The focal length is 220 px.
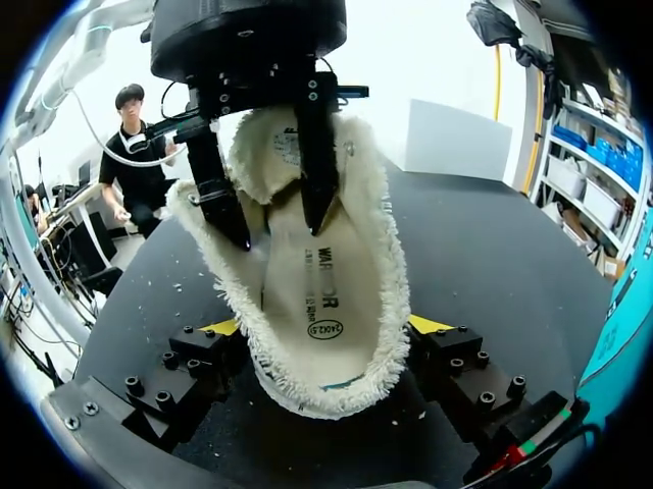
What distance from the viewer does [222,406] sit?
0.079 metres

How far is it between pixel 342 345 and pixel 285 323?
34mm

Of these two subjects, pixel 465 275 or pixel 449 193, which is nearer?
pixel 465 275

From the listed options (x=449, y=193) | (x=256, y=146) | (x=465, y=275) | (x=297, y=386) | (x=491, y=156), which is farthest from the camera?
(x=491, y=156)

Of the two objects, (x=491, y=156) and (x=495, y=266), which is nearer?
(x=495, y=266)

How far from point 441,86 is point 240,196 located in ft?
5.795

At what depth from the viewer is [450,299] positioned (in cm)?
13.7

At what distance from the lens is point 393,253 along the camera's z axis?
9.0 cm

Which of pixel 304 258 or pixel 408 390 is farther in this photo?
pixel 304 258

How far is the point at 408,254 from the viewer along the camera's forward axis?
18.0 cm

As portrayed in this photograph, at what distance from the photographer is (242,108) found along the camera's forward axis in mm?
93

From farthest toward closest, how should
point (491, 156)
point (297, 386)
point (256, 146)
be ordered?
point (491, 156), point (256, 146), point (297, 386)

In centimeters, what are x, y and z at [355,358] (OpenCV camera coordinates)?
(1.2, 5.2, 8.6)

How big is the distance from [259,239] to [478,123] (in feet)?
1.488

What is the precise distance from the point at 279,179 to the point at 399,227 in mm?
131

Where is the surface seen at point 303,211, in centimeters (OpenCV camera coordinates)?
(-1.8, -2.2, 15.4)

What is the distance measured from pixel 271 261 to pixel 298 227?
32 mm

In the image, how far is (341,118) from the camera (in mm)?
109

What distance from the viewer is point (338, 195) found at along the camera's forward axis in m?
0.146

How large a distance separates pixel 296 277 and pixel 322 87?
0.116 m

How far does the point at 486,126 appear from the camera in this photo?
12.20 inches

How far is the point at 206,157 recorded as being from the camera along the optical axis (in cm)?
10.4

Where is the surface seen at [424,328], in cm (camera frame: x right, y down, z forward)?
(4.3, 3.9, 8.4)
